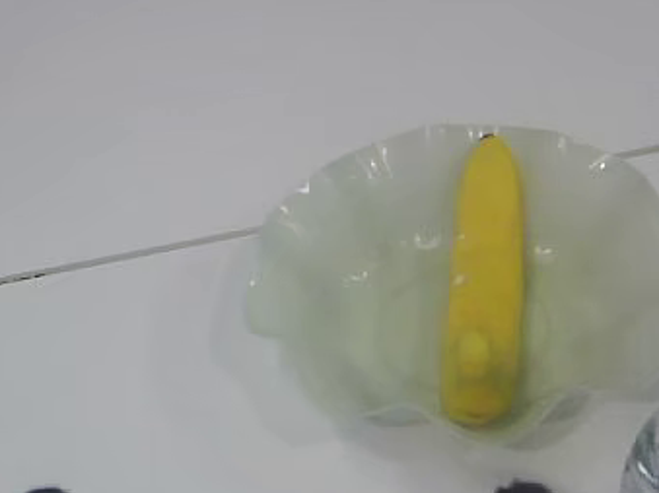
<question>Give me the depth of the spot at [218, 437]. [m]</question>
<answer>It's 0.487 m away.</answer>
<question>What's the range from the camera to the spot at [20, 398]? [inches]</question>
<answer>20.6 in.</answer>
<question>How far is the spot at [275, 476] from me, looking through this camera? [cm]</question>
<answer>Looks like 46.6 cm.</answer>
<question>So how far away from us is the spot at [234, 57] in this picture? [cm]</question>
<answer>Depth: 74.6 cm.</answer>
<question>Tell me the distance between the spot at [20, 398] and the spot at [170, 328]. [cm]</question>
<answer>Estimated: 9.3 cm.</answer>
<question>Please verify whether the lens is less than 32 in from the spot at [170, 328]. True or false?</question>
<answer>True</answer>
